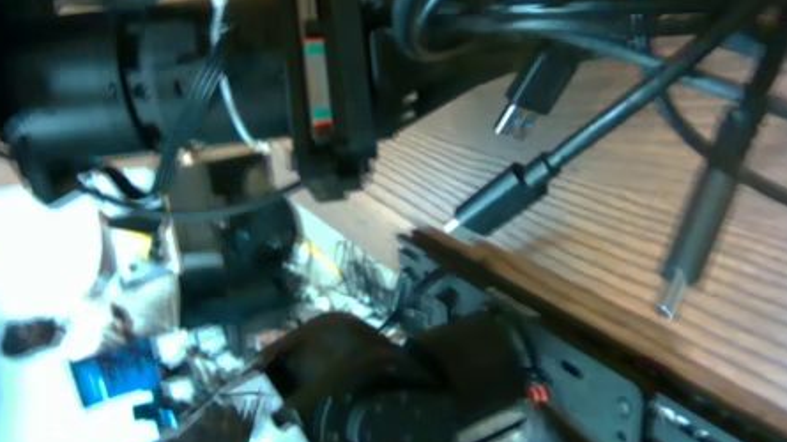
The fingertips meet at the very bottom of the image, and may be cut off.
Query: I'd like to know the vertical offset, gripper frame, from my fingers' line to the plug at (538, 85). (in inches) Answer in a sentence.
Result: On the wrist cam picture, the plug at (538, 85) is away from where the fingers aim, vertically, by 1.2 inches up.
Query: From the wrist camera view, is the plug at (538, 85) on the gripper's left side? True or false?
Result: False.
Query: Along the line the hand is pointing, how far ahead of the fingertips does the plug at (538, 85) lie? (in inches) Answer in a sentence.
Result: The approach-axis offset between the TCP and the plug at (538, 85) is 5.0 inches.
